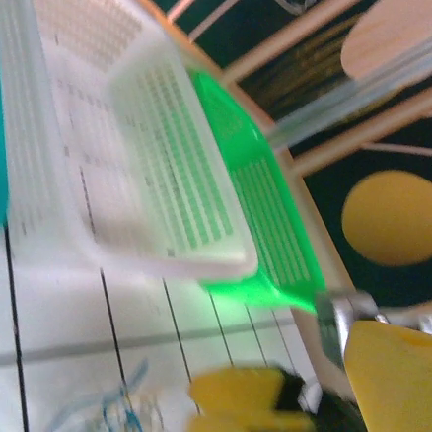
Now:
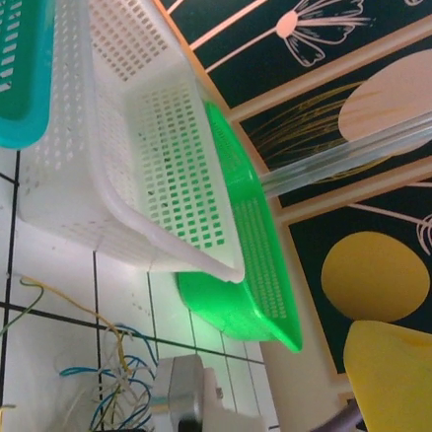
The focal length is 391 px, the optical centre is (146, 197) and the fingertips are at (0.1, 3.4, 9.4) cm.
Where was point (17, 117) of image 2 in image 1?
out of view
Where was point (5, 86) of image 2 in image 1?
out of view
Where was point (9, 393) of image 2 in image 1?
out of view
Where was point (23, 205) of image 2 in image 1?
[17, 248]
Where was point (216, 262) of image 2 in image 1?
[223, 266]
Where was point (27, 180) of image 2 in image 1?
[15, 220]
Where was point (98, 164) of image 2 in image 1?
[72, 219]
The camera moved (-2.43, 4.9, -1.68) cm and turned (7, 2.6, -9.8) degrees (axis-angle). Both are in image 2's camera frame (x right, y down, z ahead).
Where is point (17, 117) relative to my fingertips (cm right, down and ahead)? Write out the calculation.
In image 1: out of view, so can't triangulate
Estimated depth ≈ 18.1 cm
Right of the camera = (x - centre x) · depth / focal length = (17 - 146) · 18.1 / 391 = -6.0 cm
Down from the camera = (y - centre y) · depth / focal length = (117 - 197) · 18.1 / 391 = -3.7 cm
From the fingertips = (right, down, depth) - fingertips = (-6.0, -3.7, 18.1) - (0.1, 3.4, 9.4) = (-6.1, -7.1, 8.7) cm
Between the fingers? no
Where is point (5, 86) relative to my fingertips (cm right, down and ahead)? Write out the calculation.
In image 1: out of view, so can't triangulate
Estimated depth ≈ 21.1 cm
Right of the camera = (x - centre x) · depth / focal length = (5 - 146) · 21.1 / 391 = -7.6 cm
Down from the camera = (y - centre y) · depth / focal length = (86 - 197) · 21.1 / 391 = -6.0 cm
From the fingertips = (right, down, depth) - fingertips = (-7.6, -6.0, 21.1) - (0.1, 3.4, 9.4) = (-7.7, -9.4, 11.7) cm
Between the fingers? no
